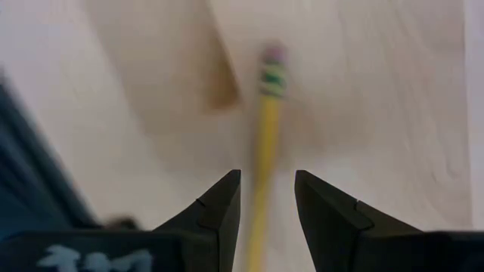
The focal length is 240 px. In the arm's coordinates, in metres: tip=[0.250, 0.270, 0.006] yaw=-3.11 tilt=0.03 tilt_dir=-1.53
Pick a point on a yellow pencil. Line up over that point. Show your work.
Yellow pencil: pixel (273, 84)
Going straight down, the gripper lands at: (265, 171)
Error right in the picture ≈ 0.002 m
Error up in the picture ≈ 0.041 m
Picture right, in the arm's axes = (cos(yaw), sin(yaw)) = (cos(-3.11), sin(-3.11)) = (-1.000, -0.032)
Picture up, in the arm's axes = (-sin(yaw), cos(yaw)) = (0.032, -1.000)
Move = error right · picture right + error up · picture up = 0.002 · (-1.000, -0.032) + 0.041 · (0.032, -1.000) = (-0.001, -0.041) m
New position = tip + move = (0.250, 0.270) + (-0.001, -0.041) = (0.249, 0.229) m
Length of the move = √((-0.001)² + (-0.041)²) = 0.041 m
Already lined up (within 0.02 m)? 0.041 ≥ 0.02, so no
